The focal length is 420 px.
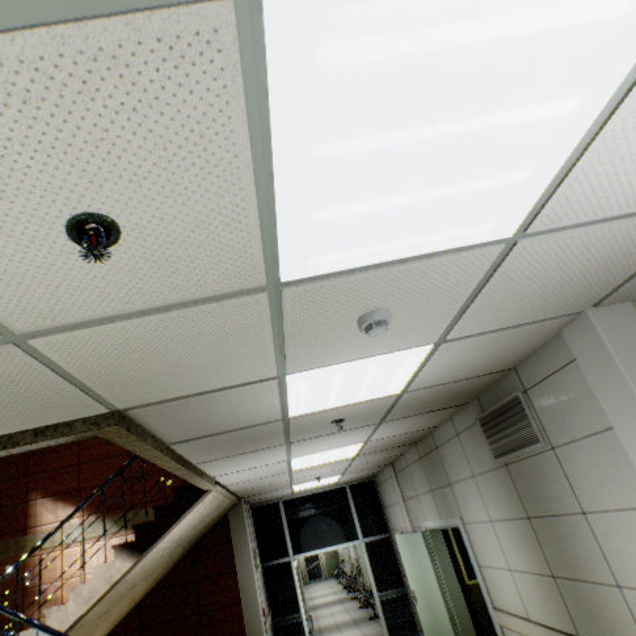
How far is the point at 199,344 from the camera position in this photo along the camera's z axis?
6.24 feet

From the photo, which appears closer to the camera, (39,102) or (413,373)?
(39,102)

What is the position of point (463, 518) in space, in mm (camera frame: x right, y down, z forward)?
(1822, 2564, 5315)

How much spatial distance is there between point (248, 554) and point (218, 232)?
7.45 m

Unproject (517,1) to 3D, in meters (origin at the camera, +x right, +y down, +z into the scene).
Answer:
(0.41, -0.65, 0.96)

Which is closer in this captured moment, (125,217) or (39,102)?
(39,102)

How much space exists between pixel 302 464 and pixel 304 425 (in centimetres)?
228

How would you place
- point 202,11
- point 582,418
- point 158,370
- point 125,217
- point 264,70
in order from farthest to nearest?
point 582,418, point 158,370, point 125,217, point 264,70, point 202,11

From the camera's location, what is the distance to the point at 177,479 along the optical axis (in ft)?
25.3

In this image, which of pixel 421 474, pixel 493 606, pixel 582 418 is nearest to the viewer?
pixel 582 418

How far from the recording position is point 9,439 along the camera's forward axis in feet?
7.38

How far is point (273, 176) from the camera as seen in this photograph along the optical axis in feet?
3.91

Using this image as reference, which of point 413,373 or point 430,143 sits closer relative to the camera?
point 430,143

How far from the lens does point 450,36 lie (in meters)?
0.98

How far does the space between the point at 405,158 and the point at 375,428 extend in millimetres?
3872

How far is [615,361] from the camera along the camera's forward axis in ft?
8.76

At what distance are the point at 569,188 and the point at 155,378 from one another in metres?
1.96

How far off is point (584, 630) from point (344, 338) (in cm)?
334

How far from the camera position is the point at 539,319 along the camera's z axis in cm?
276

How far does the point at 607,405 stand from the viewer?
278 centimetres

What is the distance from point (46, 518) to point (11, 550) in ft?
2.43

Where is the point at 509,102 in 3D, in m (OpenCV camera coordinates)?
(0.49, -0.56, 1.19)

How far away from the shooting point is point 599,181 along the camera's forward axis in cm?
162
